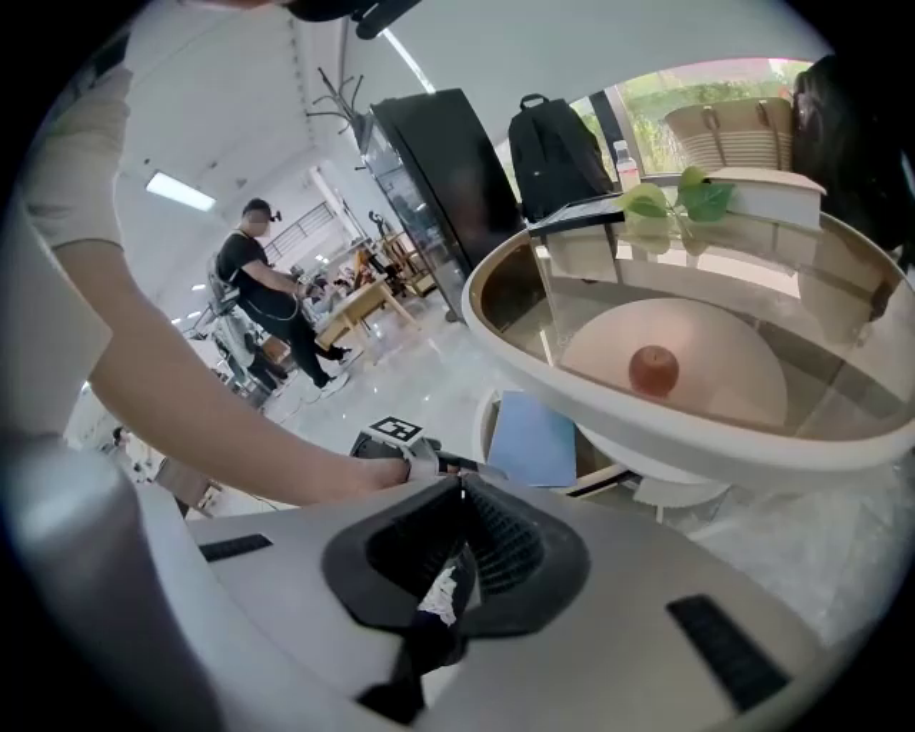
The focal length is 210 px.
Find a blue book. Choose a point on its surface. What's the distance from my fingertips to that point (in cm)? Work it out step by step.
Where the fingertips would meet: pixel (449, 470), depth ≈ 10.7 cm
Blue book: pixel (532, 448), depth ≈ 36.4 cm
Ahead = object depth - fingertip depth = 36.4 - 10.7 = 25.7 cm
Right of the fingertips ≈ 13.1 cm
Down from the fingertips ≈ 8.9 cm
Distance = √(ahead² + right² + down²) = √(25.7² + 13.1² + 8.9²) = 30.2 cm
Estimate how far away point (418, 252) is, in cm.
108.1
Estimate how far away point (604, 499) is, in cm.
35.6
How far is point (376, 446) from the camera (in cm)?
22.0
